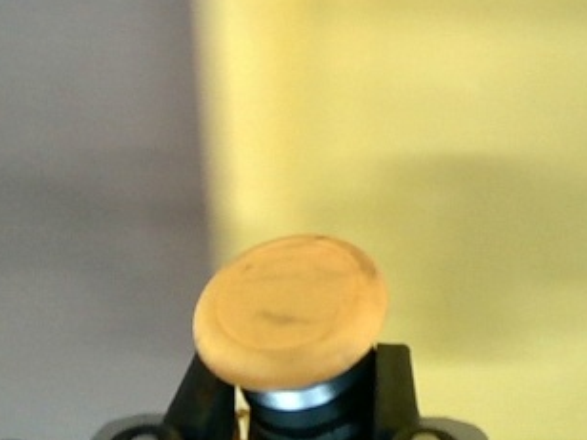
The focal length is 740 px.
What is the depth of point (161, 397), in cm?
28.2
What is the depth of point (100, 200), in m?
0.252
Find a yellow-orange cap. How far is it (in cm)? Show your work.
Pixel: (290, 313)
Opposite edges: (193, 329), (385, 297)
Span in the image = sqrt((385 - 193)^2 + (329 - 297)^2) = 195 px
Actual span ≈ 3.8 cm
Depth = focal length * actual span / span in the image = 740 * 3.8 / 195 = 14.4 cm
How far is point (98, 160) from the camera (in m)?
0.247
